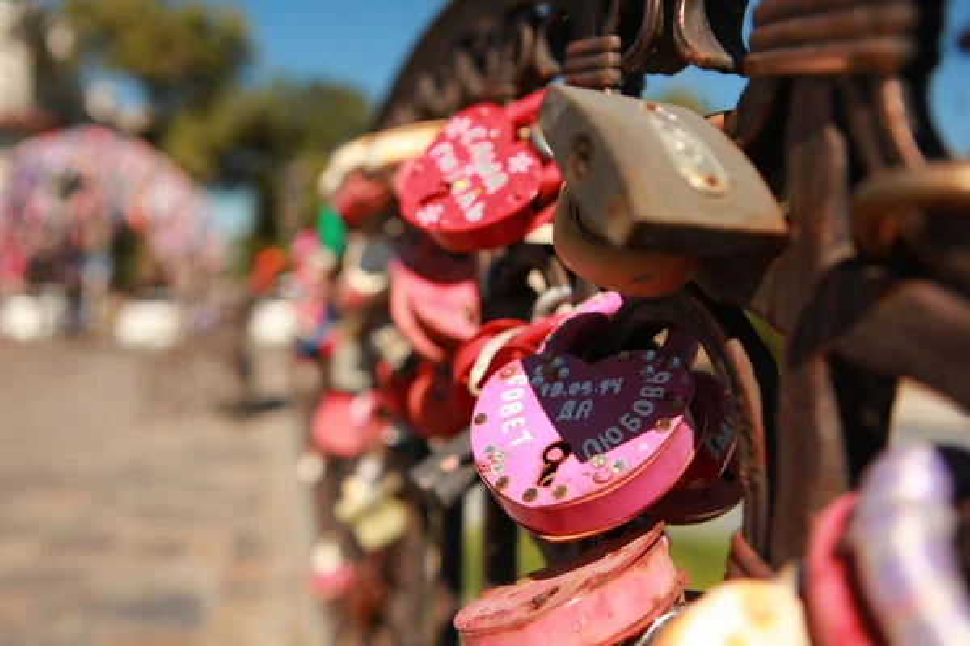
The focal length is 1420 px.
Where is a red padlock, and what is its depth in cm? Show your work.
Position in the image: (480, 180)
Edge pixels: (419, 228), (544, 97)
Size in the image = √((544 - 419)² + (228 - 97)²) = 181 px
True size ≈ 6.9 cm
Distance from the camera = focal length · true size / size in the image = 1420 · 6.9 / 181 = 54.1 cm
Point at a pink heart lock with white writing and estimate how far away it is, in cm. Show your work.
Position in the image: (586, 432)
Edge pixels: (492, 493), (695, 351)
Size in the image = √((695 - 492)² + (493 - 351)²) = 248 px
True size ≈ 7.5 cm
Distance from the camera = focal length · true size / size in the image = 1420 · 7.5 / 248 = 42.9 cm
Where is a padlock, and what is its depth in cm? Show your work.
Position in the image: (657, 186)
Edge pixels: (540, 118), (773, 254)
Size in the image = √((773 - 540)² + (254 - 118)²) = 270 px
True size ≈ 6.9 cm
Distance from the camera = focal length · true size / size in the image = 1420 · 6.9 / 270 = 36.3 cm
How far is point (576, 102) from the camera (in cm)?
37.4
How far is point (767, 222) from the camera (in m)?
0.36
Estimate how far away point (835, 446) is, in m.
0.36
